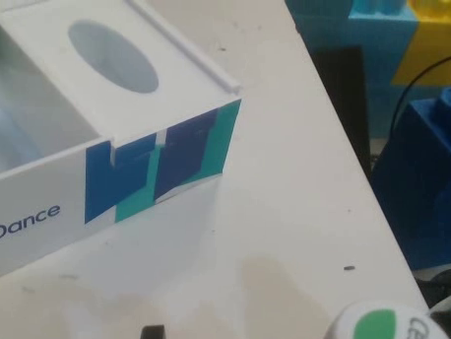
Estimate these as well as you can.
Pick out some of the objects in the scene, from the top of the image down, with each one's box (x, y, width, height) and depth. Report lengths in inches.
1. blue plastic block: [154, 110, 65, 89], 15.6 in
2. blue plastic block: [85, 134, 71, 89], 14.4 in

